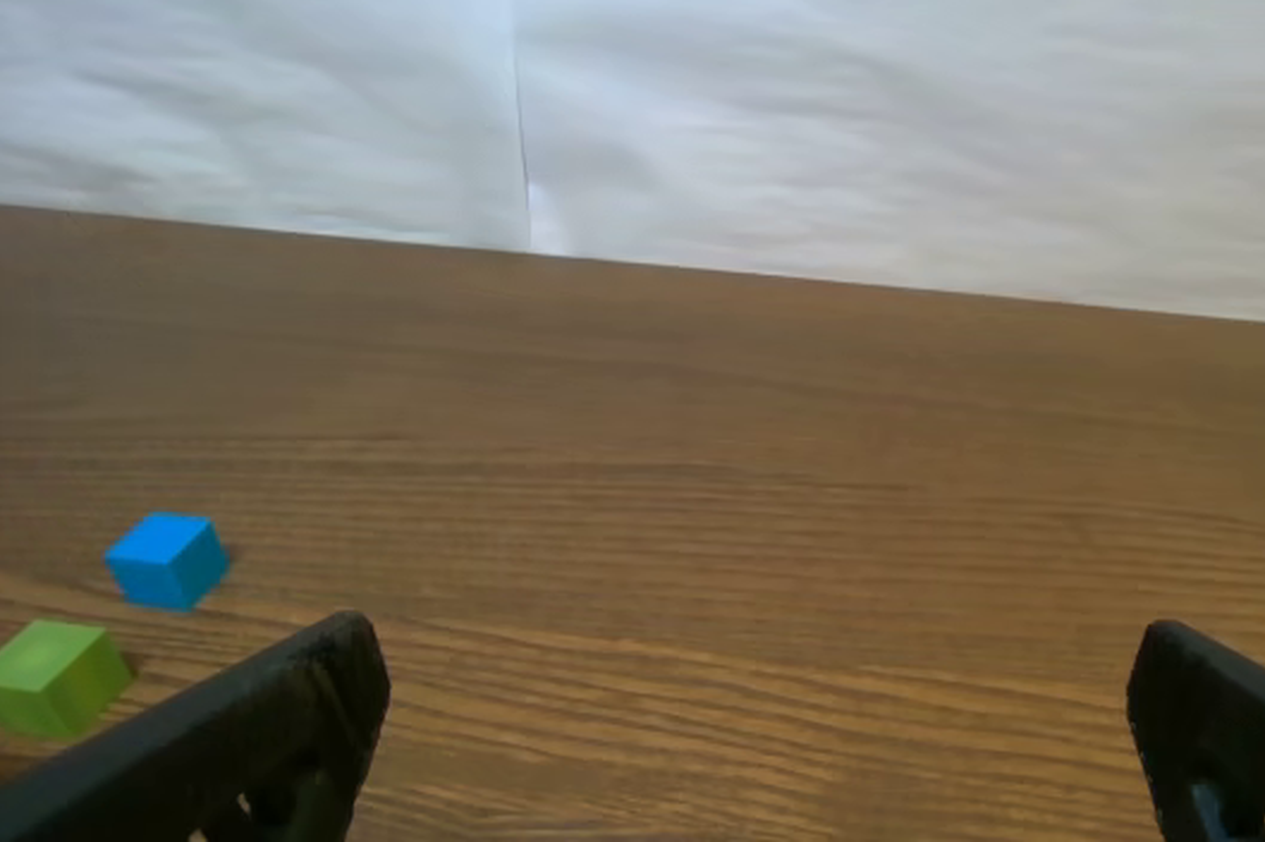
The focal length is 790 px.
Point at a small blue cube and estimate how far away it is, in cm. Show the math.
Location: (168, 563)
Opposite edges: (128, 599), (212, 524)
Size in the image = √((212 - 128)² + (599 - 524)²) = 113 px
Physical size ≈ 4.2 cm
Depth = focal length · physical size / size in the image = 790 · 4.2 / 113 = 29.4 cm
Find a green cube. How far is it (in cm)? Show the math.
Location: (63, 675)
Opposite edges: (60, 623), (60, 735)
Size in the image = 735 - 623 = 112 px
Physical size ≈ 3.7 cm
Depth = focal length · physical size / size in the image = 790 · 3.7 / 112 = 26.1 cm
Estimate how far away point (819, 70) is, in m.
0.544
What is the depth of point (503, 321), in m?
0.537
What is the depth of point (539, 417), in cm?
44.3
